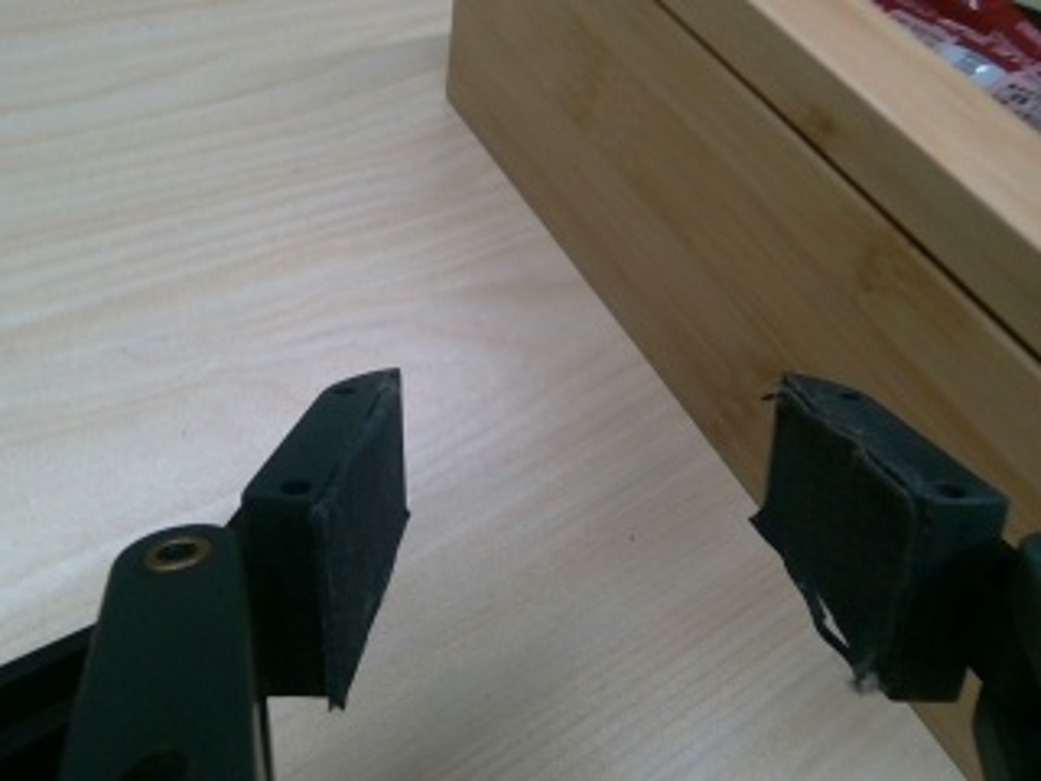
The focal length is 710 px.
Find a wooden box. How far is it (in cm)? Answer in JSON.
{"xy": [814, 219], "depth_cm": 12.3}
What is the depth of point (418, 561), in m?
0.15
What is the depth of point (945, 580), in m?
0.07
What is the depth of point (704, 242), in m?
0.15
